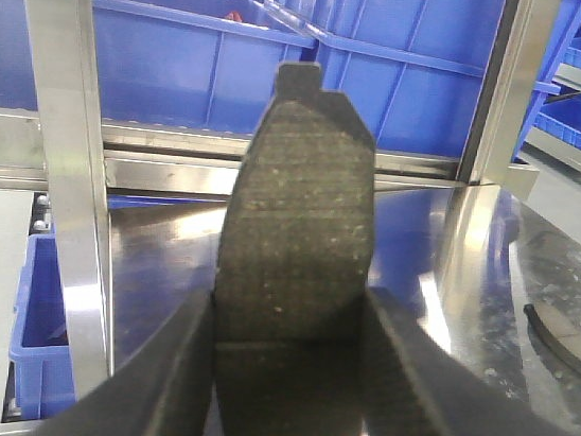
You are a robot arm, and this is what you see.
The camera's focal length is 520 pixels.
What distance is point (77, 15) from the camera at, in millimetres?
541 millimetres
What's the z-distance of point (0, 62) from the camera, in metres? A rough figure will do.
0.66 metres
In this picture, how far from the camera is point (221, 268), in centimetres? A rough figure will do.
11 centimetres
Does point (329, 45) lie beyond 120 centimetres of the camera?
no
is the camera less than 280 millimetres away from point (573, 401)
no
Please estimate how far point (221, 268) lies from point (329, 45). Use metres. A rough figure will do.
0.70 metres
